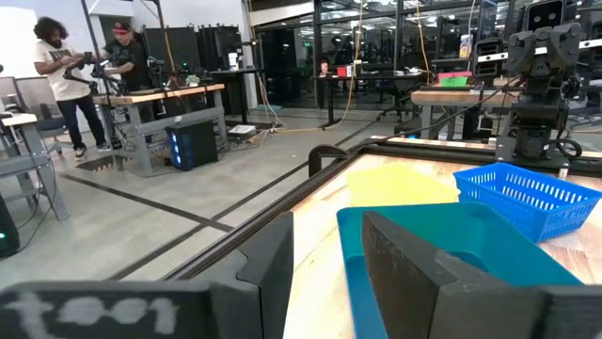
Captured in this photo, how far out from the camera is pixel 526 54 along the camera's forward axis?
452 millimetres

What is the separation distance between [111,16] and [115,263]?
11.696 feet

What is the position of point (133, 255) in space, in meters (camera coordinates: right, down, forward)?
(-1.026, 0.502, 1.820)

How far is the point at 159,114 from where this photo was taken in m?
3.283

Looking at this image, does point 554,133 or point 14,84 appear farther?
point 14,84

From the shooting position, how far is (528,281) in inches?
11.55

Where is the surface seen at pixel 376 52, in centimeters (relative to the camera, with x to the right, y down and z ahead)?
(97.6, -159.8, 404.8)

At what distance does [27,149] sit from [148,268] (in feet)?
4.728

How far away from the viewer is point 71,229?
218.8cm

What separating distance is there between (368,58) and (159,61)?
8.556 feet

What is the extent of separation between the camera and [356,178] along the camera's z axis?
0.638 meters

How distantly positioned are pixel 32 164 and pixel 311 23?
12.038 feet

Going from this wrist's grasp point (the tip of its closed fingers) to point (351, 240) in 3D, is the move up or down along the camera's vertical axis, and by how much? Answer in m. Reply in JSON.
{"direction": "down", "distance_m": 0.068}

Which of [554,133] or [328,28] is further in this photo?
[328,28]

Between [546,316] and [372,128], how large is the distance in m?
4.124

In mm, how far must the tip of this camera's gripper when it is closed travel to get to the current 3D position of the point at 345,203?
451

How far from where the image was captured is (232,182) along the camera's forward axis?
111.59 inches

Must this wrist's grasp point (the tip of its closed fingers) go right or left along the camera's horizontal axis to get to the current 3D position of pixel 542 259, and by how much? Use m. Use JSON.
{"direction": "right", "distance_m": 0.209}

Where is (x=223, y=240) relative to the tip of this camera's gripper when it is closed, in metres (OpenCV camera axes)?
(-0.125, 0.079, 0.327)

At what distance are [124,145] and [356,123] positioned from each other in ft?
9.737

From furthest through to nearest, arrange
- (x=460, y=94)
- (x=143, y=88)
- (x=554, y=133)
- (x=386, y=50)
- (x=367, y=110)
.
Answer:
(x=367, y=110)
(x=386, y=50)
(x=143, y=88)
(x=460, y=94)
(x=554, y=133)

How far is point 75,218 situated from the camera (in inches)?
91.77

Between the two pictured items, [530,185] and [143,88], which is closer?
[530,185]

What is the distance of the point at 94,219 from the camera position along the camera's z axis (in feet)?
7.580

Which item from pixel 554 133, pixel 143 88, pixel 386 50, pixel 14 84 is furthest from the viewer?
pixel 386 50

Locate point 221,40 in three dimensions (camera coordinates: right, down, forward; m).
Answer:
(-0.922, -1.474, 3.410)

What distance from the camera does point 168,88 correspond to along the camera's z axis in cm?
286.8
